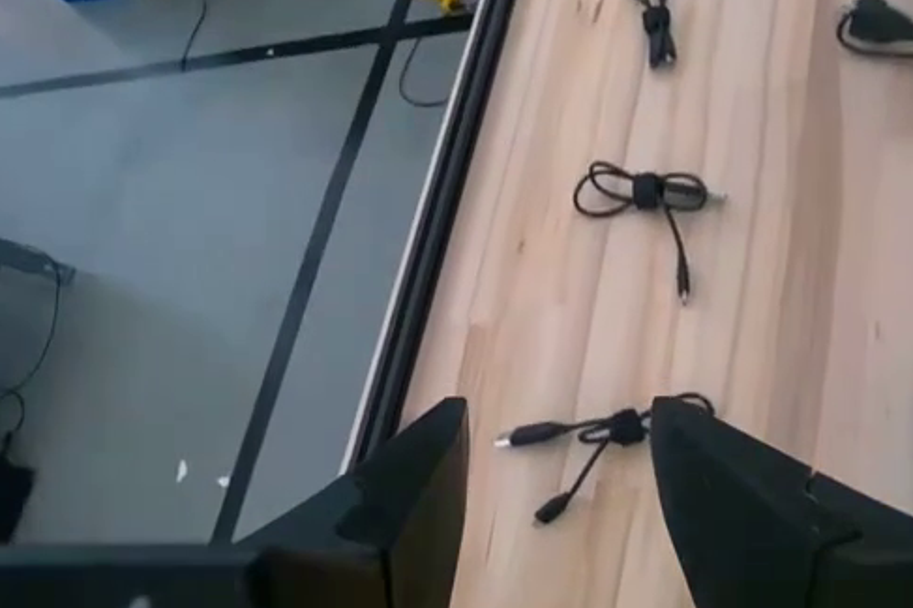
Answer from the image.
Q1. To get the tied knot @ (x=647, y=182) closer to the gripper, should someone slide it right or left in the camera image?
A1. left

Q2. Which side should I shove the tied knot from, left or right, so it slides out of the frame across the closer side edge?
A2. left

